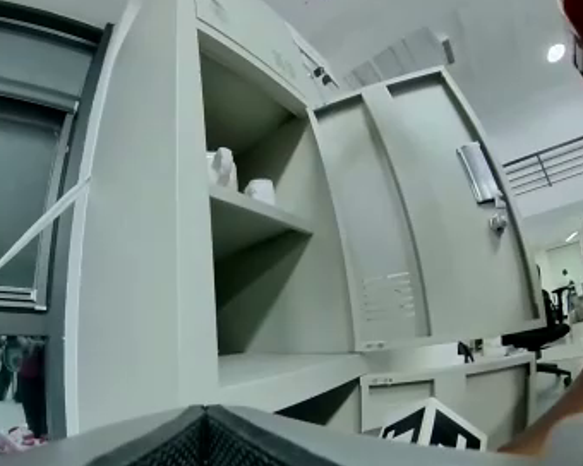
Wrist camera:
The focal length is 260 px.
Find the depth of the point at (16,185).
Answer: It's 0.573 m away.
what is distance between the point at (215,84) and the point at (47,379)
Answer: I'd say 0.831 m.
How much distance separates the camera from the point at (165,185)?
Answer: It's 0.189 m away.
